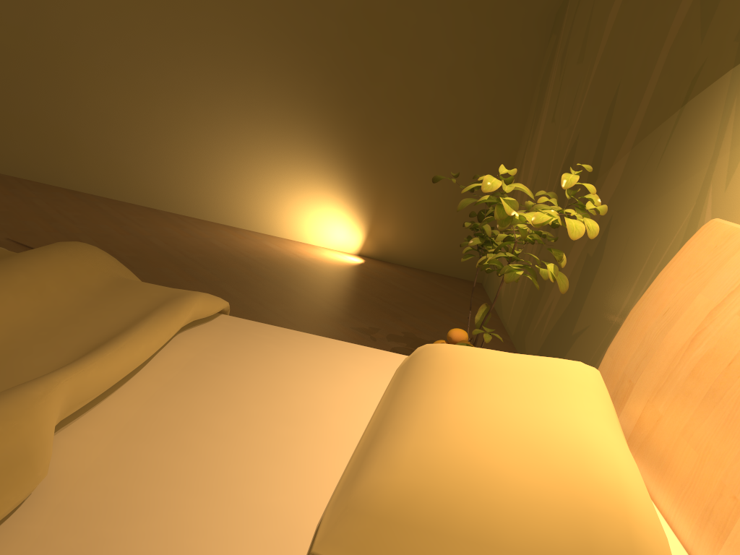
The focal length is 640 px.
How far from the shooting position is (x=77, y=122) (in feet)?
14.2

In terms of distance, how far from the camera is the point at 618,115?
2471 millimetres

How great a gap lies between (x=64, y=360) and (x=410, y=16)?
355 cm

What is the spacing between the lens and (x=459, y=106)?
4.19 m

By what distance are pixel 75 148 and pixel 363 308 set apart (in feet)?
8.12

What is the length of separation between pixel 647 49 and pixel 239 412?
79.4 inches

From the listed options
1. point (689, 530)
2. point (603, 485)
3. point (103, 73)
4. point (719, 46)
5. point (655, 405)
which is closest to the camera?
point (603, 485)

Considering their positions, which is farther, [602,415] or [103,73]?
[103,73]

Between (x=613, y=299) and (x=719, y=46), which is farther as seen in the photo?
(x=613, y=299)

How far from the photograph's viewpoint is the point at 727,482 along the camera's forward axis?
102 centimetres

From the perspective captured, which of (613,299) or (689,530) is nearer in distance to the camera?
(689,530)

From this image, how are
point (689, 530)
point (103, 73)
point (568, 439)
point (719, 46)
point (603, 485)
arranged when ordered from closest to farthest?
point (603, 485) < point (568, 439) < point (689, 530) < point (719, 46) < point (103, 73)

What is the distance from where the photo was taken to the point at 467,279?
14.7 feet

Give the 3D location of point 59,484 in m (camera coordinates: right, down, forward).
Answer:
(-0.42, 0.28, 0.86)

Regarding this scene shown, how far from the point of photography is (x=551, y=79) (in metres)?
3.76

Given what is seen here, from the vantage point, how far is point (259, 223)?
4431 millimetres

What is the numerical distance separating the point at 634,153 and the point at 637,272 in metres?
0.48

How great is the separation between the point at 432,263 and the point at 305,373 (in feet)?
10.3

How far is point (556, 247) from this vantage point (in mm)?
2891

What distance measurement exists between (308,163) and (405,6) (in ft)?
3.86

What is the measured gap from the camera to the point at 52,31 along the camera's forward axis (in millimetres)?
4184

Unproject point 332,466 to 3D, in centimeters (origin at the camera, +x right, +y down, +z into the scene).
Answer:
(-6, 31, 105)

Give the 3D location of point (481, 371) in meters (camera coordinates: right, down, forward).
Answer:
(0.20, 0.17, 1.17)
